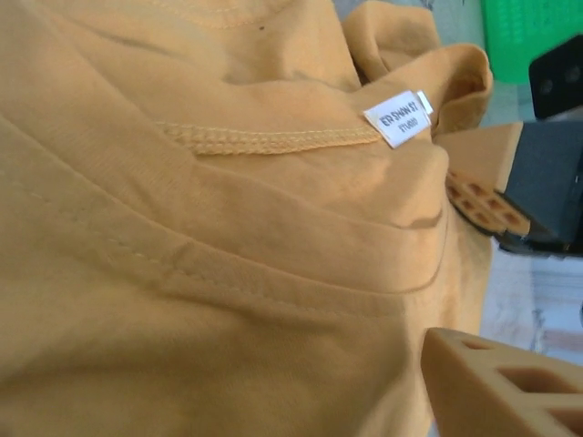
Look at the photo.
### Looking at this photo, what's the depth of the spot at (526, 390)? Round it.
Approx. 7 centimetres.

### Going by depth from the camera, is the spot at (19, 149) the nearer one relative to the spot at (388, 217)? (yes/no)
Yes.

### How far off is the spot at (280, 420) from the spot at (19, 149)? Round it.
Approx. 9 centimetres.

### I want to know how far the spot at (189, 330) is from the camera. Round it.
Approx. 9 centimetres.

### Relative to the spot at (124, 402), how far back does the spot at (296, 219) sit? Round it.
Approx. 4 centimetres.

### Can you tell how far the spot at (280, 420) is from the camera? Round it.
Approx. 10 centimetres.

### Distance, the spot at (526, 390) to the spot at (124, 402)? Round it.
Approx. 8 centimetres.

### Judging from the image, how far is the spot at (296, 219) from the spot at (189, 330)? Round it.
Approx. 4 centimetres.

